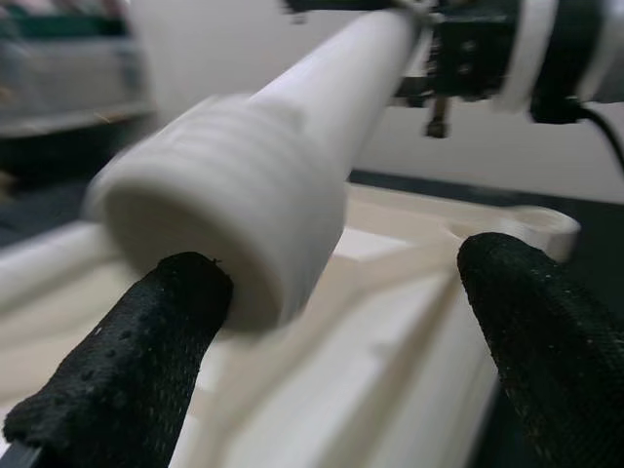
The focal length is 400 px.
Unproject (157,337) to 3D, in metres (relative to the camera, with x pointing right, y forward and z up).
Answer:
(-0.025, 0.065, -0.016)

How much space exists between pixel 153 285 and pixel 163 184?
19mm

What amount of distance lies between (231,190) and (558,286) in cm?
6.3

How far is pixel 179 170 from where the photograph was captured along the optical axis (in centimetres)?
7.4

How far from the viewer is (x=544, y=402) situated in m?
0.067

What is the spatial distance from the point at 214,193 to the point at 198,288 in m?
0.019

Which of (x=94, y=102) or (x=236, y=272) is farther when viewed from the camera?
(x=94, y=102)

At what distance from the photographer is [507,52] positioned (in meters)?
0.195

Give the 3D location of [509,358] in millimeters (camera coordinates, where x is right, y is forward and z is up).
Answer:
(38, 77, -23)

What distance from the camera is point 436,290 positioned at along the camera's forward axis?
33.1cm

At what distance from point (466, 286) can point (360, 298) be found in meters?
0.228

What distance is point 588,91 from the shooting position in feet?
0.633

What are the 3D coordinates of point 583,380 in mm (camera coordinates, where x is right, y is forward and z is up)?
(42, 61, -22)

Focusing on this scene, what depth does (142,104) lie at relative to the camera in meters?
0.881

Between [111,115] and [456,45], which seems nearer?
[456,45]

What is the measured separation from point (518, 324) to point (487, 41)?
6.73 inches

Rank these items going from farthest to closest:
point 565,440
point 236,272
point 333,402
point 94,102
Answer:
point 94,102 → point 333,402 → point 236,272 → point 565,440

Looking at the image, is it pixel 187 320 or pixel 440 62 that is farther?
pixel 440 62

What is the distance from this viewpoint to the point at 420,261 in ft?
1.287

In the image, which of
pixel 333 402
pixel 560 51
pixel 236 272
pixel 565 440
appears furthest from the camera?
pixel 333 402

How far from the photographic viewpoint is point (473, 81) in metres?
0.211

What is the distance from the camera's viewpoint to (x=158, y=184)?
0.249ft

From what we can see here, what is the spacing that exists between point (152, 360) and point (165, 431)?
0.042 feet
